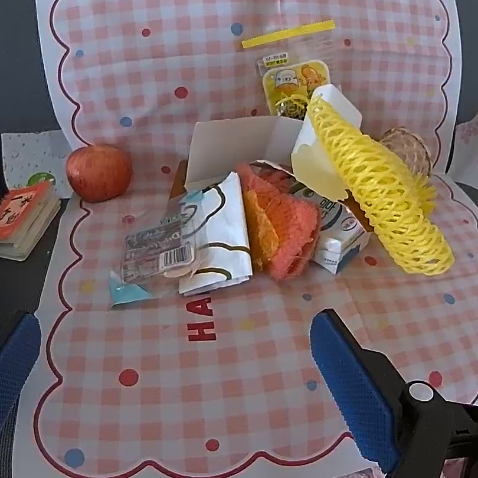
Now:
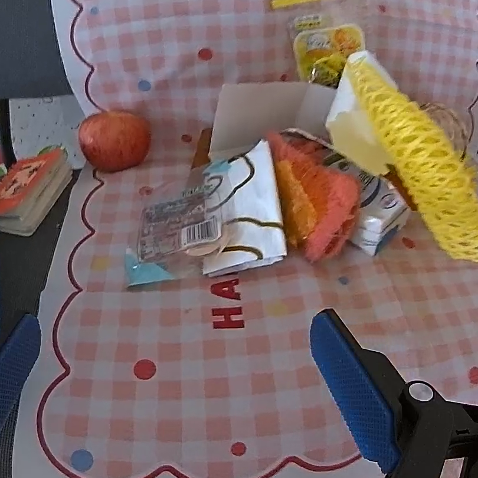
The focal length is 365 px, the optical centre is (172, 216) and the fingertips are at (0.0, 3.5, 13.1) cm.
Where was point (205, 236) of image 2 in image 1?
[181, 260]
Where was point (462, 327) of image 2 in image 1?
[422, 336]
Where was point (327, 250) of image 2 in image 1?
[290, 270]
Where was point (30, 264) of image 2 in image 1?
[25, 286]
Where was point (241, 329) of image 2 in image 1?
[213, 341]
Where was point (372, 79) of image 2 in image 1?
[329, 115]
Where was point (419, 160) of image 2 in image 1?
[369, 187]
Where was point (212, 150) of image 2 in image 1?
[188, 181]
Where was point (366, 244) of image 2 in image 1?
[328, 263]
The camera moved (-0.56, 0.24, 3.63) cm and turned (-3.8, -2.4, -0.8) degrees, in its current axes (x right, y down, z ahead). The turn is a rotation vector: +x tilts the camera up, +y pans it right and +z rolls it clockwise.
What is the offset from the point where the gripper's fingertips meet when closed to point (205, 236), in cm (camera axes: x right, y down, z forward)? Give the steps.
Match in image 1: (181, 260)
Lens distortion: small
Corrected for the turn = (181, 260) rotated by (3.8, 2.4, 0.8) degrees = (196, 236)
Disparity in x = 196 − 205 = -9 px, too small to triangulate
Estimated depth ≈ 28.4 cm
Right of the camera = (x − centre x) × depth ÷ focal length = (205 − 172) × 28.4 ÷ 365 = 2.6 cm
Down from the camera = (y − centre y) × depth ÷ focal length = (236 − 216) × 28.4 ÷ 365 = 1.6 cm
Offset = (right, down, depth) − fingertips = (2.6, 1.6, 28.4) − (0.0, 3.5, 13.1) = (2.6, -1.9, 15.3) cm
Is that point where the fingertips would close? no
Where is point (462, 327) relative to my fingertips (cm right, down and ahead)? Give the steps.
Match in image 1: (422, 336)
Lens distortion: too large to triangulate
Estimated depth ≈ 22.4 cm
Right of the camera ≈ 24.3 cm
Down from the camera ≈ 9.3 cm
Offset = (right, down, depth) − fingertips = (24.3, 9.3, 22.4) − (0.0, 3.5, 13.1) = (24.3, 5.8, 9.3) cm
Is that point where the fingertips would close? no
